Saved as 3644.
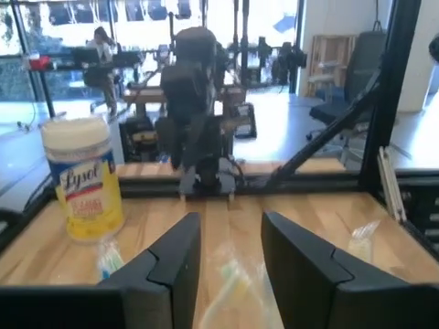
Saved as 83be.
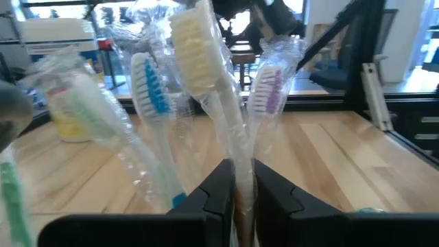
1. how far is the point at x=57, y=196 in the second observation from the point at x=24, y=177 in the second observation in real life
9.3cm
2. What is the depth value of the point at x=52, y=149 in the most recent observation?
40.2cm
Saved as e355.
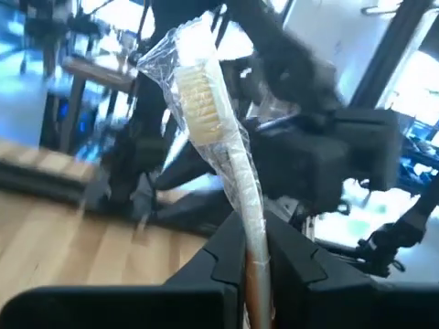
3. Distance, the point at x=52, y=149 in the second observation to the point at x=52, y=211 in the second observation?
18.9cm
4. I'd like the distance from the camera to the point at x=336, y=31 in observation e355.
412.2cm
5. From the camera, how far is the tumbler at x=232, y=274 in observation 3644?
45.8cm
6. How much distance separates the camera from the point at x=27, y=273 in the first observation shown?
45.9cm
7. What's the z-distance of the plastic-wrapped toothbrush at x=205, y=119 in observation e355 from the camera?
9.8cm
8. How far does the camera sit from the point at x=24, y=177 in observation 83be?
32.5cm
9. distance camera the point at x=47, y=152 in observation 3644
46.3cm
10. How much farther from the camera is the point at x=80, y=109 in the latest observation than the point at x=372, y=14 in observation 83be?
138.3cm
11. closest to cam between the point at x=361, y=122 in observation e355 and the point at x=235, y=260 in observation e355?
the point at x=235, y=260 in observation e355
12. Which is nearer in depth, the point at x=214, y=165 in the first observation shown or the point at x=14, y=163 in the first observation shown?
the point at x=214, y=165 in the first observation shown
